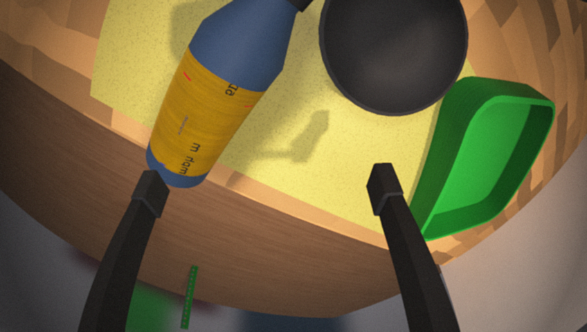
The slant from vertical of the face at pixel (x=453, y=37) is 38 deg.
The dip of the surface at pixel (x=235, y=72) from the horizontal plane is 13 deg.
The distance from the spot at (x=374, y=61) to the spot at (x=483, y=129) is 15.7 cm.
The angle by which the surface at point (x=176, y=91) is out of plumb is 51 deg.
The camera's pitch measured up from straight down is 41 deg.
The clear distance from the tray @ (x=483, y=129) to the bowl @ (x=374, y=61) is 2.2 cm.
